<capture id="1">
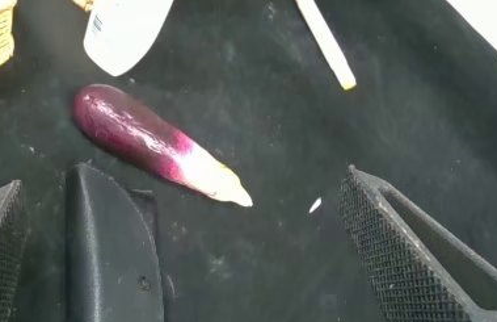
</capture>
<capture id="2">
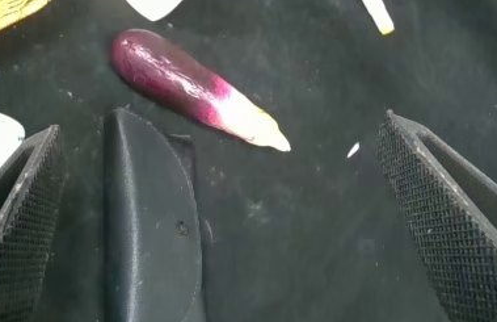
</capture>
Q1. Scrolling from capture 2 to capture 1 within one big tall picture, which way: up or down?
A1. up

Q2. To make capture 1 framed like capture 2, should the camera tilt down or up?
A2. down

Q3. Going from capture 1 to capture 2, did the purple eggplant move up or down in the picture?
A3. up

